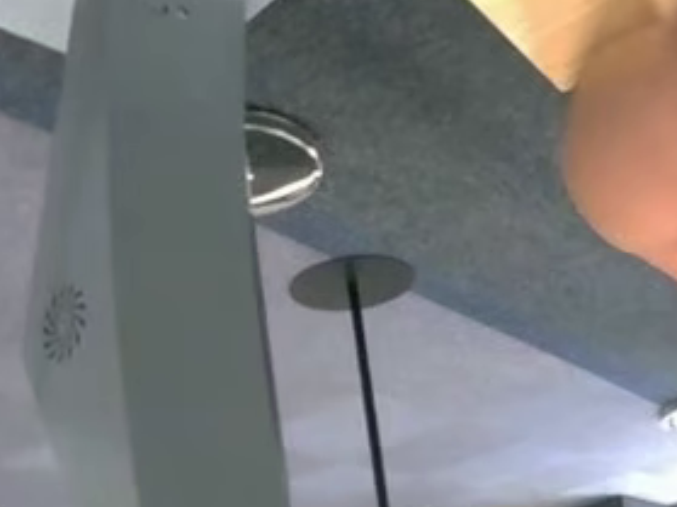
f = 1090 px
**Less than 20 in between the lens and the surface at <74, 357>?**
no

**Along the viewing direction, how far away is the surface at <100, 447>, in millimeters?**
1149 mm

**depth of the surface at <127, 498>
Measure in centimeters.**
111 cm

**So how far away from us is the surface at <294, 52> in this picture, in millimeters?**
1622 mm

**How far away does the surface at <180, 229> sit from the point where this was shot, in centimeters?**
127 cm

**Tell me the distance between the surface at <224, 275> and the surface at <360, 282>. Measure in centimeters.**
99 cm

